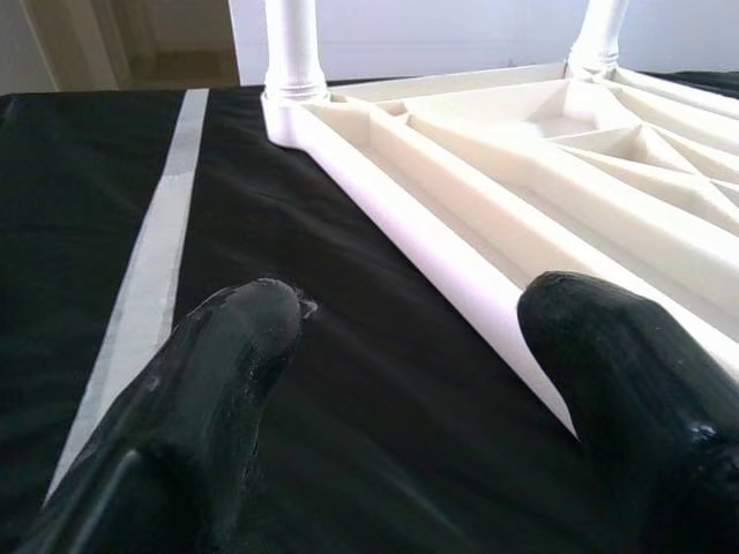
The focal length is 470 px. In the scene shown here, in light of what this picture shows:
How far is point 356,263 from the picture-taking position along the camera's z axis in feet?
0.862

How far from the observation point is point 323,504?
0.510 ft

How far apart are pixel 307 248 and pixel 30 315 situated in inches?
5.56

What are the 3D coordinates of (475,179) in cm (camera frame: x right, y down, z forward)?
(5.7, -5.5, 26.8)

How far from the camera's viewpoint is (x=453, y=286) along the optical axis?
0.731 ft

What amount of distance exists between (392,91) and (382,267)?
0.208 metres

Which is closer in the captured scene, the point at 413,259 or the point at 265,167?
the point at 413,259

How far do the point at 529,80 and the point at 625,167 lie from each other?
21.4 centimetres

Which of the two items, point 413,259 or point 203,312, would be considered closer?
point 203,312

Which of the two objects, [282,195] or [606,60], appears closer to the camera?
[282,195]

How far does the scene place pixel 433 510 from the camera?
0.154 meters

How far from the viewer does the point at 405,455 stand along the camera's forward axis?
17.0 centimetres

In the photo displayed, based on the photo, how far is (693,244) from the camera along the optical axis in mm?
235

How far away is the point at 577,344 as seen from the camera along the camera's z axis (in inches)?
3.05

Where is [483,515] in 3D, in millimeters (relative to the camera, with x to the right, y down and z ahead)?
(36, 78, 153)

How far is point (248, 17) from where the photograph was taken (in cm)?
51.2

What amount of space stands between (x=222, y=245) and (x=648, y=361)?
250 mm

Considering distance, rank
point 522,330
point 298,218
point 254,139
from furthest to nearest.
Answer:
point 254,139, point 298,218, point 522,330

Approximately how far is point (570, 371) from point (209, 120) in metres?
0.439

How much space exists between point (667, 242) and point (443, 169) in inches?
5.15

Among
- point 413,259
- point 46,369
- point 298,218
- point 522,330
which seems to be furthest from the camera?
point 298,218

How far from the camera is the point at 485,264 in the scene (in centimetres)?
20.1

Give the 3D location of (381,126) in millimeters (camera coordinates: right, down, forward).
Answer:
(5, -113, 356)
